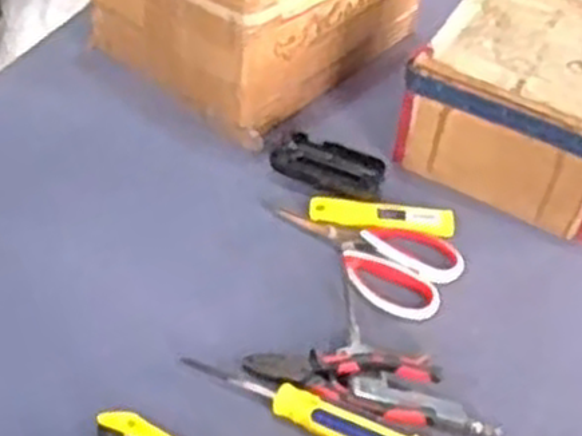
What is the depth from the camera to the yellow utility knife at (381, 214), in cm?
95.1
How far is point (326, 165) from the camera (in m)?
0.981
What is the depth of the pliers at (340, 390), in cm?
79.7
